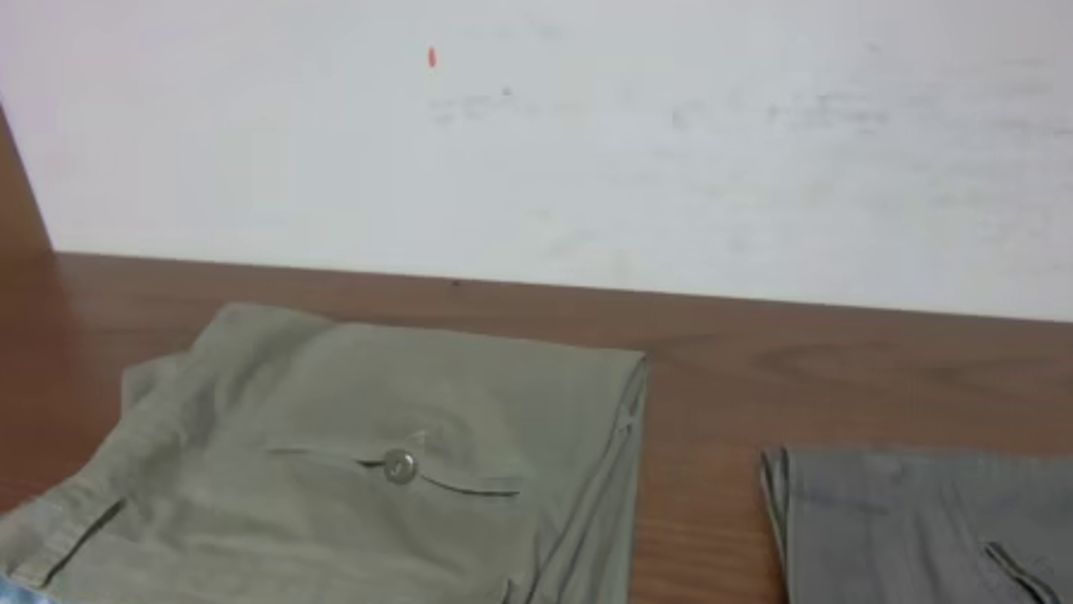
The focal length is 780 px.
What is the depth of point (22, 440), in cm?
41.9
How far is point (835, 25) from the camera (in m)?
0.496
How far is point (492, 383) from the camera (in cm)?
43.2
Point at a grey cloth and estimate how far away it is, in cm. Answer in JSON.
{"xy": [401, 588], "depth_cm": 30.3}
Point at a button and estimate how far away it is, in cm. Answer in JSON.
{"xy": [397, 459], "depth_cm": 37.0}
